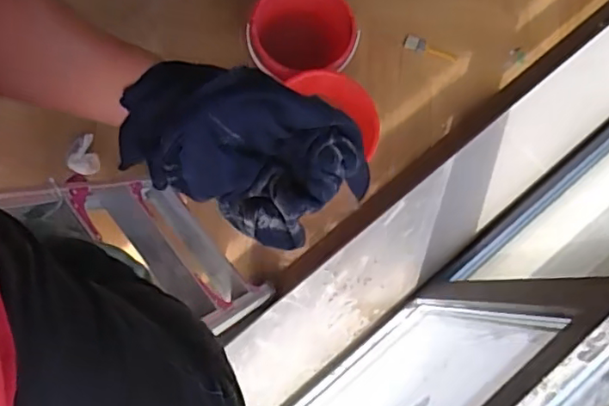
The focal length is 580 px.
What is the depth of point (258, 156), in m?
0.40
